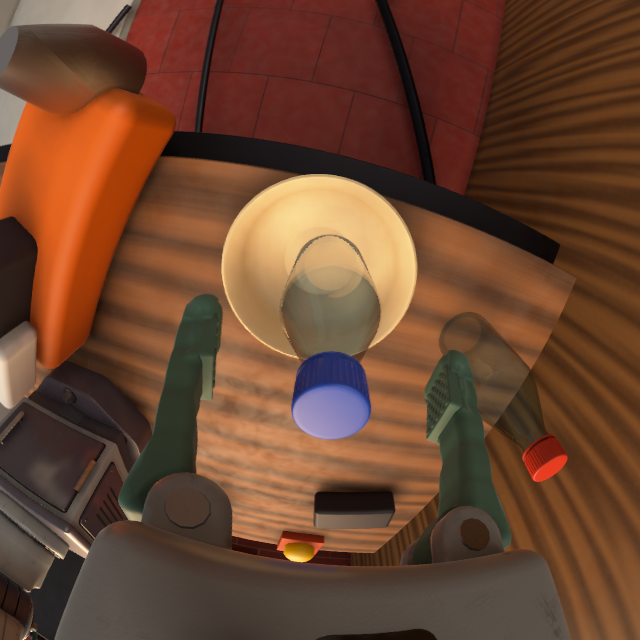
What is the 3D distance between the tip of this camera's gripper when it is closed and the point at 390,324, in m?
0.115

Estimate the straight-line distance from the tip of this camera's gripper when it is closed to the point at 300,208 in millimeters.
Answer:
143

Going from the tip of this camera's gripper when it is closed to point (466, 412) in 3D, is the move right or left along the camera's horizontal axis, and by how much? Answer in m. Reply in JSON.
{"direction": "right", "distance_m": 0.049}

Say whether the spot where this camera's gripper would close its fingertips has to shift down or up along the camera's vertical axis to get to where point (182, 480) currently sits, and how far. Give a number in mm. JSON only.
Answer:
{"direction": "down", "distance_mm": 20}

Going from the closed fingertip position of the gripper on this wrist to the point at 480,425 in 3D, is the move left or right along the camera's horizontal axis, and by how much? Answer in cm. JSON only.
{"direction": "right", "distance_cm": 5.3}

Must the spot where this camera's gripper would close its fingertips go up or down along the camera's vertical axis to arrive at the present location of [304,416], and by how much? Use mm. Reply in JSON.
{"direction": "down", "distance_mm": 20}

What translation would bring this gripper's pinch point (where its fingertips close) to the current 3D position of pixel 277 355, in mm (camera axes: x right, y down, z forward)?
(-50, 24, 176)

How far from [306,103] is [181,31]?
62.2 cm

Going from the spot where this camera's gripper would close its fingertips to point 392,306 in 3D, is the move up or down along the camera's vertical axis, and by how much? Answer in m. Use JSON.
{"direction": "up", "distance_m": 0.025}

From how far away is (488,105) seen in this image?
76.3 cm

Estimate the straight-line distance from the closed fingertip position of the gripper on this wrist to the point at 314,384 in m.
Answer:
0.042

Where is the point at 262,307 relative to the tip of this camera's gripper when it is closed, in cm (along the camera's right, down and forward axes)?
(-5.6, -2.5, 12.4)

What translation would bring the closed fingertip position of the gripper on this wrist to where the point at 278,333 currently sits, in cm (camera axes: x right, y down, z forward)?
(-4.1, -0.2, 12.2)

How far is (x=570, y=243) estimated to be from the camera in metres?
0.432

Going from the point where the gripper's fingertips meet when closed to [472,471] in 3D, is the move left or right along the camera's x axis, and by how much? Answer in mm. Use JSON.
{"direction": "right", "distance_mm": 40}

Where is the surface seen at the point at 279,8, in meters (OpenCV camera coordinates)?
(-0.144, -1.110, 0.633)

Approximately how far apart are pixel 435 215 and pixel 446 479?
0.741ft

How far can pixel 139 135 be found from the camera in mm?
161

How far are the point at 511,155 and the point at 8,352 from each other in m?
1.093

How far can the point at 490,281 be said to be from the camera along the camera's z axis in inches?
10.51
